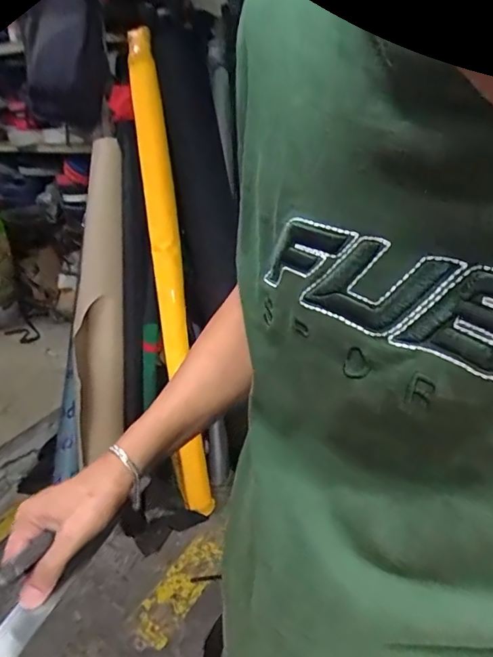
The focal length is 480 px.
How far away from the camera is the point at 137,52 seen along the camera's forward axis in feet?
5.43

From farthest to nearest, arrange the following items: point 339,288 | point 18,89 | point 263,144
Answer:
point 18,89, point 263,144, point 339,288

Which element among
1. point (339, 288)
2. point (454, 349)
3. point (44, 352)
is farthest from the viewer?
point (44, 352)

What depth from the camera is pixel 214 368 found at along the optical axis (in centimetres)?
47.6

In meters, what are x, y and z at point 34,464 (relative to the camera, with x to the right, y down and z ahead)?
(-0.775, 0.500, 1.743)

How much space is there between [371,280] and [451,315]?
36 mm

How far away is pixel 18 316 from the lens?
2259 mm

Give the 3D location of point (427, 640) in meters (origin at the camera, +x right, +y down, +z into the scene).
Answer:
(0.074, 0.127, 0.194)

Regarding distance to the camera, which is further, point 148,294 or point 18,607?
point 148,294

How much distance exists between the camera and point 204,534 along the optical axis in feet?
5.10

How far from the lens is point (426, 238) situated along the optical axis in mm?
189

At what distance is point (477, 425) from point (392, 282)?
65 mm

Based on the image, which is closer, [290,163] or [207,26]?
[290,163]

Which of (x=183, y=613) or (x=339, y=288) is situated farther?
(x=183, y=613)

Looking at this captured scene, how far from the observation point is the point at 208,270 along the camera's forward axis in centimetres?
173.1

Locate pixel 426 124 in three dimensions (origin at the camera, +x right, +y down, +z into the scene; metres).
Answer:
(0.069, -0.078, 0.182)

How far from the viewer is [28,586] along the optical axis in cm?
39.1

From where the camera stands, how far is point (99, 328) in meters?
1.59

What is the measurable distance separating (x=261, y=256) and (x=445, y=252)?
11.3cm

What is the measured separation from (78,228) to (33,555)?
5.523 feet

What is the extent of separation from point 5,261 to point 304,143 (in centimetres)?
218.2

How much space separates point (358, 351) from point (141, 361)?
1469 mm

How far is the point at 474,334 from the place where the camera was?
180 mm
